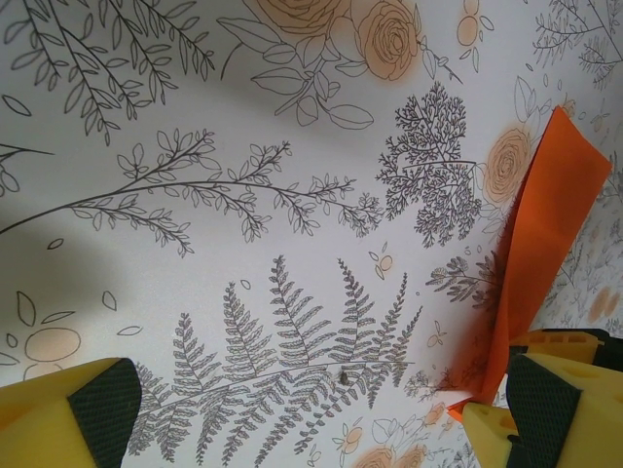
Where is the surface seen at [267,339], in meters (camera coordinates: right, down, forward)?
(-0.018, 0.041, 0.147)

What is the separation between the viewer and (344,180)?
14.3 cm

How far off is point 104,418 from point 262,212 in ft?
0.237

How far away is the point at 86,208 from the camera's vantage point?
99 mm

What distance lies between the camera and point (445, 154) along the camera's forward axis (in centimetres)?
17.1

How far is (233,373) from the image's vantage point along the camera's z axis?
0.143 meters

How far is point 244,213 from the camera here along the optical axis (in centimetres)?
12.5

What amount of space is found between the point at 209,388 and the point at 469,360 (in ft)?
0.593

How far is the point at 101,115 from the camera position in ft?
0.309

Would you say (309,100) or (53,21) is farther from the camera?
(309,100)

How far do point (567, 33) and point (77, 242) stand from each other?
0.239 meters

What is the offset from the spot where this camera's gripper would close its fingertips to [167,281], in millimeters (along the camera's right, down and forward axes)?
(-48, -20, 24)

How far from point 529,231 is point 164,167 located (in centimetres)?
21.8

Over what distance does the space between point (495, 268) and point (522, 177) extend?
0.056 m

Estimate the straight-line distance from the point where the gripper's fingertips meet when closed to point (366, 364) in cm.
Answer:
10.1

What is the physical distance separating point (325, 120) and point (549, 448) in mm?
109

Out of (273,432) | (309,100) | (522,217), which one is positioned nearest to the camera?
(309,100)

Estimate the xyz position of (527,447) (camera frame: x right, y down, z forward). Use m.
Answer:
(0.049, 0.049, 0.087)

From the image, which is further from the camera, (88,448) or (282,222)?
(282,222)

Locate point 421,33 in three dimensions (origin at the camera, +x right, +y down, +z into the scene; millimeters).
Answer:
(40, -76, 142)

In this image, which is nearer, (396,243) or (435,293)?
(396,243)

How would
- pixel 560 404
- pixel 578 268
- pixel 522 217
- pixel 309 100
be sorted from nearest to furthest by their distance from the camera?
pixel 560 404 < pixel 309 100 < pixel 522 217 < pixel 578 268

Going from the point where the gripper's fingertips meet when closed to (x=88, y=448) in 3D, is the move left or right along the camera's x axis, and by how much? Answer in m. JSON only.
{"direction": "left", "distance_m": 0.048}

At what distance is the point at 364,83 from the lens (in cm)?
13.4

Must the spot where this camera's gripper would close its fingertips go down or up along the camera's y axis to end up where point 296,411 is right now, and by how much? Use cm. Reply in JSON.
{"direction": "down", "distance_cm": 4.5}

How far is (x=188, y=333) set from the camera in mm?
127

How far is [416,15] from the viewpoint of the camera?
0.450ft
